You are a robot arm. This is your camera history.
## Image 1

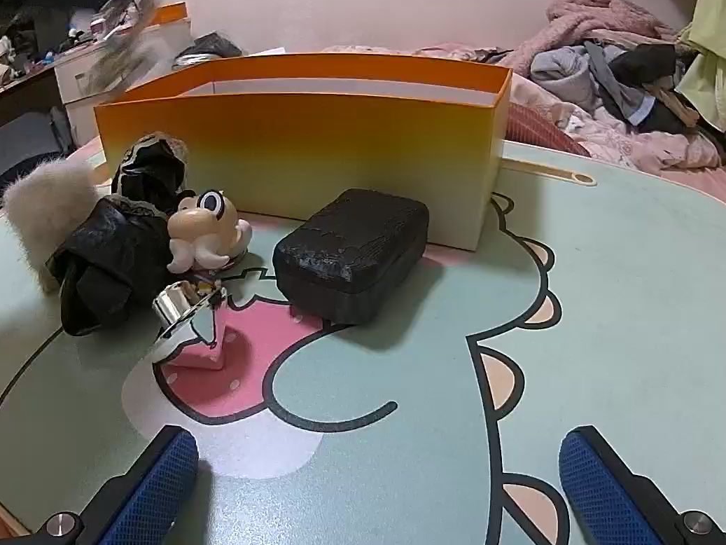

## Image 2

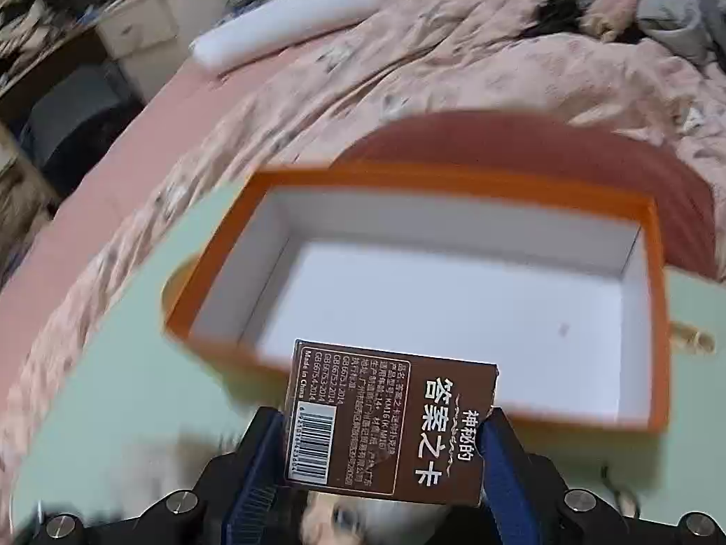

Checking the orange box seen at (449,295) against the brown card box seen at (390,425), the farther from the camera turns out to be the orange box.
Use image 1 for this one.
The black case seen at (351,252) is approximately 1.7in in width.
